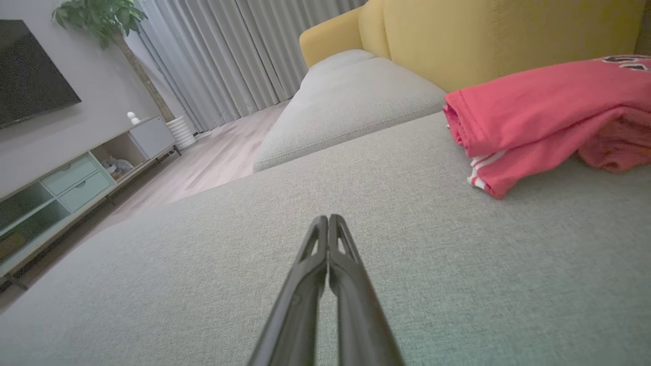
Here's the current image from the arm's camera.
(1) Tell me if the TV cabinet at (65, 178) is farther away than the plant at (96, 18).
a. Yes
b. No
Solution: b
